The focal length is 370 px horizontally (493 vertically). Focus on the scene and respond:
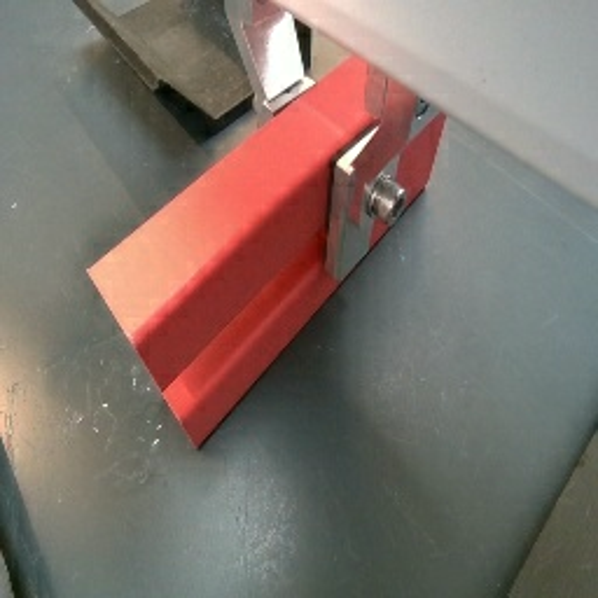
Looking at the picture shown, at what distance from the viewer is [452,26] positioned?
6.2 cm

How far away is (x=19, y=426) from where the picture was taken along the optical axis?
0.143 meters

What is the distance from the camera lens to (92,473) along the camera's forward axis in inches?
5.31

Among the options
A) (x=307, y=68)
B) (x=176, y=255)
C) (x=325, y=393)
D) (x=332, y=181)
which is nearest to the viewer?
(x=176, y=255)

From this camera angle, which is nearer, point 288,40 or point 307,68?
point 288,40

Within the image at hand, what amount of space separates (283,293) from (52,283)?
113 millimetres

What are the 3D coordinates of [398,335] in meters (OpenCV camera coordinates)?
(0.046, 0.011, 0.157)

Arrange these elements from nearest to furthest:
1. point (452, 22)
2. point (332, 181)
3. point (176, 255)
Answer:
point (452, 22), point (176, 255), point (332, 181)

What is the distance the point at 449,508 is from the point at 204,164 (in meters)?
0.171

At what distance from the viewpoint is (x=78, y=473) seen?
135mm

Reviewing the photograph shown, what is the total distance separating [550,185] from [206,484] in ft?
0.670

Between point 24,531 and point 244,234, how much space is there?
0.366ft

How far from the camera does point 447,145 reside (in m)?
0.208

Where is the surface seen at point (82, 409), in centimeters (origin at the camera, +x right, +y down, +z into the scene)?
(-8.4, 3.3, 14.5)

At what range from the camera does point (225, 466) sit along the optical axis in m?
0.136

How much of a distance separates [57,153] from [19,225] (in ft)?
0.138

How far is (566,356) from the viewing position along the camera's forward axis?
152 millimetres

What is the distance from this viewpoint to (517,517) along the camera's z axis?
0.127 m

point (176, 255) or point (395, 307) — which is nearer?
point (176, 255)

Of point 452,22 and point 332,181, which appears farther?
point 332,181

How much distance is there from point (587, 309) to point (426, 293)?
71 millimetres

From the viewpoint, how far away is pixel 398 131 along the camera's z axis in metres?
0.133

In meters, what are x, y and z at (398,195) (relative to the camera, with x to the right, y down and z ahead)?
(0.037, -0.028, 0.128)
